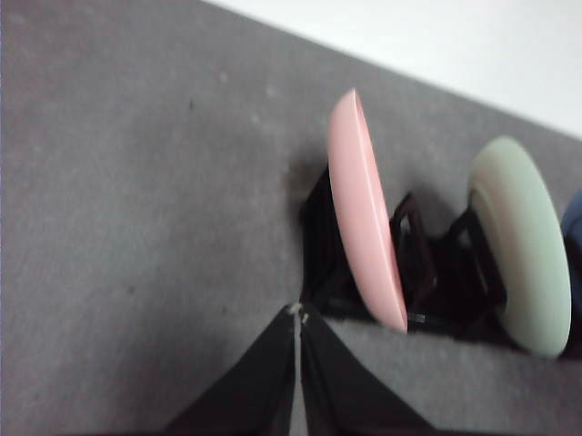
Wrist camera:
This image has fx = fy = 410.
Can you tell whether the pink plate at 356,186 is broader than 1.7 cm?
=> Yes.
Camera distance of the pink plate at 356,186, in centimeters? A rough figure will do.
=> Approx. 26 cm.
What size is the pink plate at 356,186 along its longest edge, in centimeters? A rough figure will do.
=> Approx. 16 cm.
